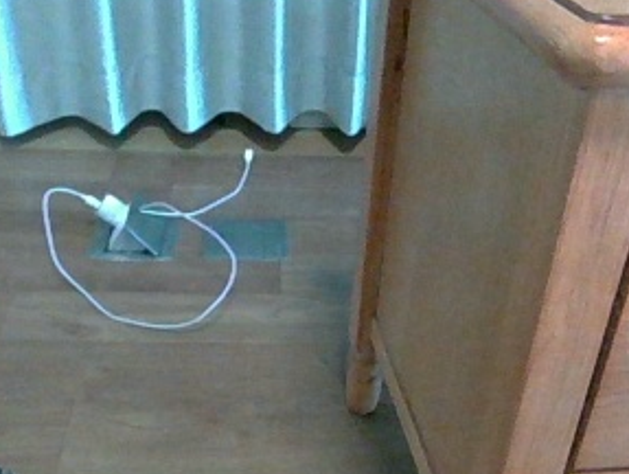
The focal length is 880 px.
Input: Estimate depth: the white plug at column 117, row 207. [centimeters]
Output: 129.9 cm.
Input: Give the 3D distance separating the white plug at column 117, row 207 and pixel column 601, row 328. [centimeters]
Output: 97.5 cm.
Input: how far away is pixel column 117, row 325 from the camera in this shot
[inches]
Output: 42.7 in.
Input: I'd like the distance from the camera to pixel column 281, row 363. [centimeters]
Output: 102.8 cm.
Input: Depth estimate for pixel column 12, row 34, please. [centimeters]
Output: 148.5 cm.
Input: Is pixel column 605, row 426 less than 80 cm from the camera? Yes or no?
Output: Yes.
